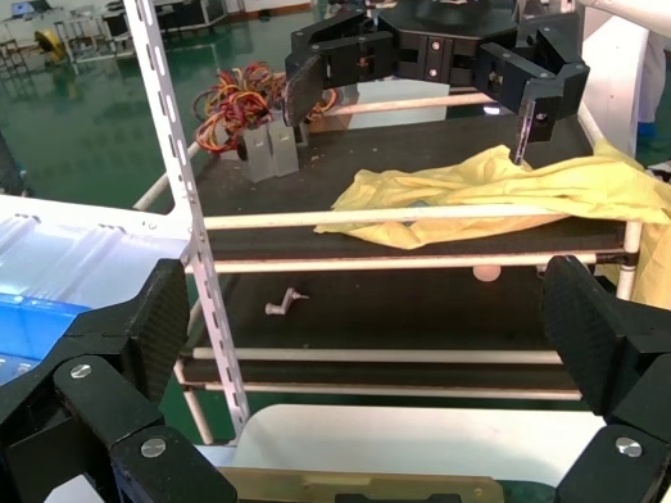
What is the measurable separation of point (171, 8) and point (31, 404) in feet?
19.868

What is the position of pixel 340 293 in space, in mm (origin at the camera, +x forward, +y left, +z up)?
(1647, -15, -122)

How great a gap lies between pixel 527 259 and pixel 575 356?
50.59 inches

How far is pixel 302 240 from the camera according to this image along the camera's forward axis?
4.754 ft

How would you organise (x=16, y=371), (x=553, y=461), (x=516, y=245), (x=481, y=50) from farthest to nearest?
1. (x=516, y=245)
2. (x=553, y=461)
3. (x=16, y=371)
4. (x=481, y=50)

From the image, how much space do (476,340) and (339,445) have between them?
76.2cm

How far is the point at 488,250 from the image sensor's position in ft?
4.472

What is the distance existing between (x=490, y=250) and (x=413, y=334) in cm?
31.6

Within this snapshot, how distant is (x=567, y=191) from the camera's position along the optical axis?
1369 millimetres

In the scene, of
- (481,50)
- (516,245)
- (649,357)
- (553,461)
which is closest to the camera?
(649,357)

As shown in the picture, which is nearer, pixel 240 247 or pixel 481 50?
pixel 481 50

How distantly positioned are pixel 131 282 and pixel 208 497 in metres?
0.570

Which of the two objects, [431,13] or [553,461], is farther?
[553,461]

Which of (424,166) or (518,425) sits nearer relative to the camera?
(518,425)

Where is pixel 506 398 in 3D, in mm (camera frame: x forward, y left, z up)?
(1409, -429, -370)

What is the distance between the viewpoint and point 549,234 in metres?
1.400

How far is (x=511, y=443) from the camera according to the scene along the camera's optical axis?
0.840 m

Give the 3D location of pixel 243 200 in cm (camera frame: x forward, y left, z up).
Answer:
(158.8, 26.3, 14.5)

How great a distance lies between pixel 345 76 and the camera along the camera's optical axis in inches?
12.33

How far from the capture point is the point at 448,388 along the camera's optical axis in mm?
1399

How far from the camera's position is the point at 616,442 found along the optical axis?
85 millimetres

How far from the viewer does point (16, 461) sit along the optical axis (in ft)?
0.312
